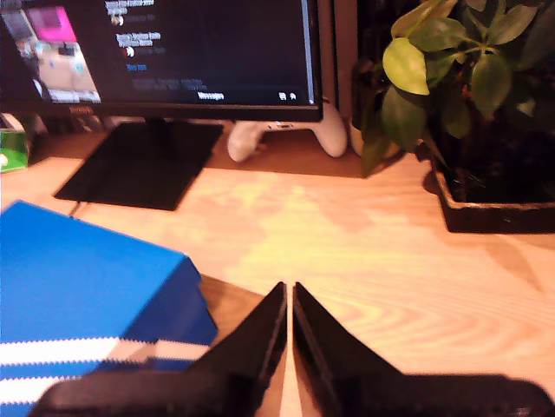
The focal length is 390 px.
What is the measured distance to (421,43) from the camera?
0.312 metres

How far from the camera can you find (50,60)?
42.2 centimetres

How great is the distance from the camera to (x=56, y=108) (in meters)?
0.464

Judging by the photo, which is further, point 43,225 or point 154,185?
point 154,185

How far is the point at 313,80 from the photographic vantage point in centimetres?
35.4

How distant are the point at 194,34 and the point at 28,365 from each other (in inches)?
11.32

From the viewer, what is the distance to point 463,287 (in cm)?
35.9

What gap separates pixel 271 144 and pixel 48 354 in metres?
0.392

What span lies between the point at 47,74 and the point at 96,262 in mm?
271

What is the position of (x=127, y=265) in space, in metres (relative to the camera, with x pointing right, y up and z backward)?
(-0.108, -0.040, -0.277)

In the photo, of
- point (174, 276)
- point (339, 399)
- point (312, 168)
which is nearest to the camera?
point (339, 399)

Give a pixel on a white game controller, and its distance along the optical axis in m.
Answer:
[330, 133], 0.507 m

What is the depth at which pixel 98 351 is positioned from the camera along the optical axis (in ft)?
0.761

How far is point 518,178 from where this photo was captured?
16.80 inches

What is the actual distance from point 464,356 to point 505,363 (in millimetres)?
29

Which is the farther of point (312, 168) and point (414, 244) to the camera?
point (312, 168)

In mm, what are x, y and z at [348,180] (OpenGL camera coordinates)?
(81, 35, -486)

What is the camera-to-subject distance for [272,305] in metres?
0.111
